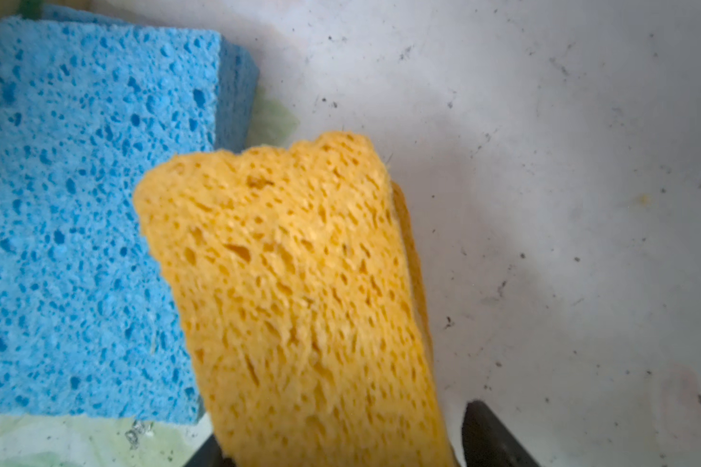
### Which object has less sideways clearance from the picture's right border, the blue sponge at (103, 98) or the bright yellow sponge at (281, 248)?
The bright yellow sponge.

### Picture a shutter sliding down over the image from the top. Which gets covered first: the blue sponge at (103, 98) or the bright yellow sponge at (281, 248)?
The blue sponge.

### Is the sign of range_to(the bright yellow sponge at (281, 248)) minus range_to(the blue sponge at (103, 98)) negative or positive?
Negative.

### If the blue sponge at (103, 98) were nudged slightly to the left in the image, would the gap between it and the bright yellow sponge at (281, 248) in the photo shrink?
No.

